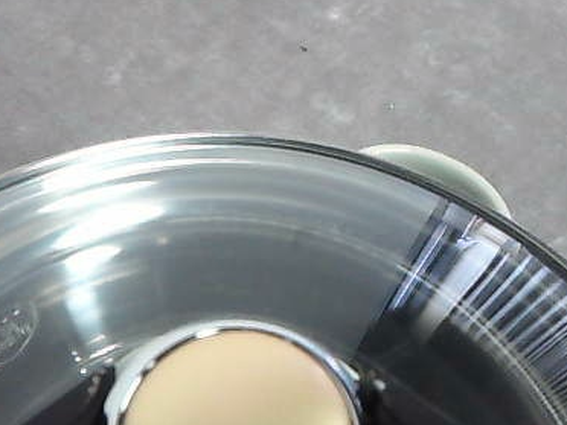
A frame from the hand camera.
Comparing pixel <23, 3> with pixel <398, 293>, the object at greater depth is pixel <23, 3>.
Comparing pixel <38, 276> with pixel <14, 0>, the object at greater depth is pixel <14, 0>.
In camera coordinates, pixel <566, 352> has a depth of 6.3 inches.
